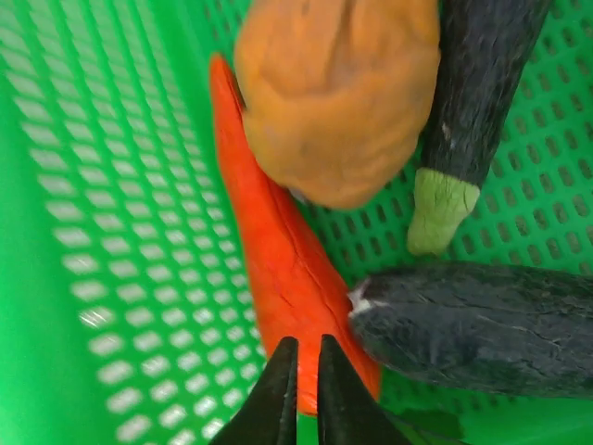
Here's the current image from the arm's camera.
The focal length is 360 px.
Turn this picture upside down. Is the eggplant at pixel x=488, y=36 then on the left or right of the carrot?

left

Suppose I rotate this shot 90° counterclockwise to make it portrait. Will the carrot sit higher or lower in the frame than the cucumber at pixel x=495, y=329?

lower

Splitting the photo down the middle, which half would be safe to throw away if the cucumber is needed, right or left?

left

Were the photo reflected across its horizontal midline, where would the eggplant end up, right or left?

right

